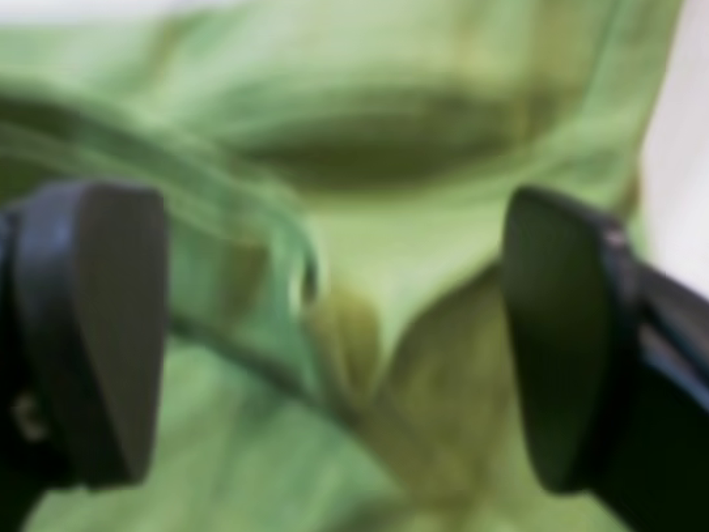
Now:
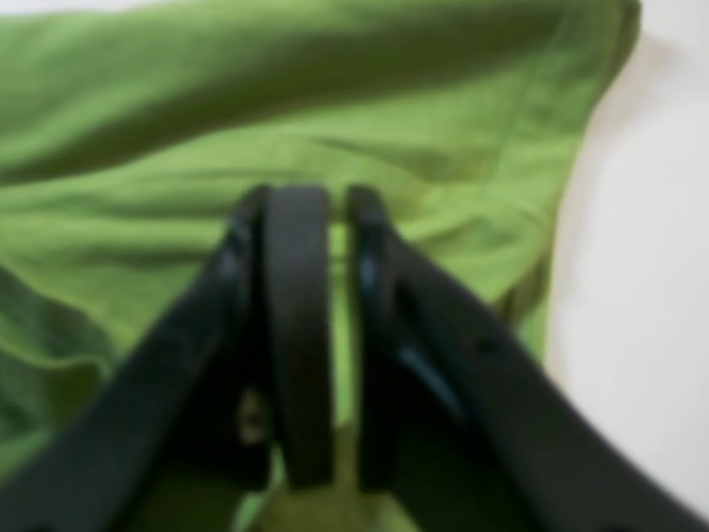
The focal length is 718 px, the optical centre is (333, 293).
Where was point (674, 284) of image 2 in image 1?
out of view
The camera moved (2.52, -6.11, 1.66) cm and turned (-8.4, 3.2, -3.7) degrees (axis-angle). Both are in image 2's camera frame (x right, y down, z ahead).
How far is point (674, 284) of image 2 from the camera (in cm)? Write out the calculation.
In image 1: out of view, so can't triangulate
Estimated depth ≈ 18.3 cm
